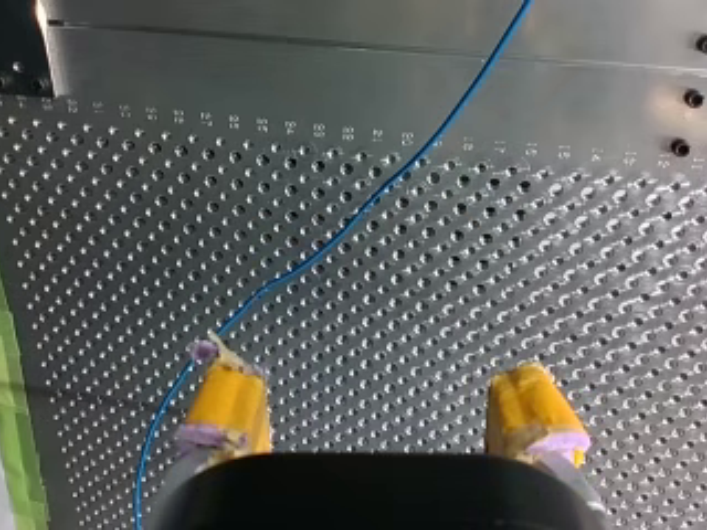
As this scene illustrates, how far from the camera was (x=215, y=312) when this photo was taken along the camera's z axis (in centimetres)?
53.5

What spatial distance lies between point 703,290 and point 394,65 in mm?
253

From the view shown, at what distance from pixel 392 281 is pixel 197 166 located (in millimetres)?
163

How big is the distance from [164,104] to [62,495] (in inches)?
17.22

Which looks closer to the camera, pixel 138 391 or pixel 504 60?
pixel 504 60

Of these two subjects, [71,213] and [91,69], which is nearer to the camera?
[91,69]

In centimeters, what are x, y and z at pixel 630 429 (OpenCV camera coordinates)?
(21.1, 12.5, 50.1)

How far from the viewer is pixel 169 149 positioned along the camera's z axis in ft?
1.570

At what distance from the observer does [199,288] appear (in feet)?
1.729

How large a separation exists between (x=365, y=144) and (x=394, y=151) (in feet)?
0.065

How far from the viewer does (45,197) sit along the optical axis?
1.705ft

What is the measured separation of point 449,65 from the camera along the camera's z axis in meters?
0.412

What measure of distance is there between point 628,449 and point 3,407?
56.0cm

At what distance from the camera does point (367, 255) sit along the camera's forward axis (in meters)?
0.482

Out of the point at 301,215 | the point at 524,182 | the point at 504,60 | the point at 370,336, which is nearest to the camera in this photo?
the point at 504,60

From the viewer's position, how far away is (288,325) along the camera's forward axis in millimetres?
526

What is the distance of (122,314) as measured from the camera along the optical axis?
1.824 feet

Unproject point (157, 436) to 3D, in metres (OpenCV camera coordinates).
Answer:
(-0.179, 0.157, 0.612)

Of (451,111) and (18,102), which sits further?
(18,102)

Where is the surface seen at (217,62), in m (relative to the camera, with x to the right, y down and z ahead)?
(-0.089, -0.132, 0.443)

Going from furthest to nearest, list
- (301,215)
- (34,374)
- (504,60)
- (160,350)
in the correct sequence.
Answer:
(34,374) > (160,350) > (301,215) > (504,60)

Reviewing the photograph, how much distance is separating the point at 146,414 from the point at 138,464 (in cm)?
6.0

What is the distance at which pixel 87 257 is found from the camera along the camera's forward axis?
1.762 feet
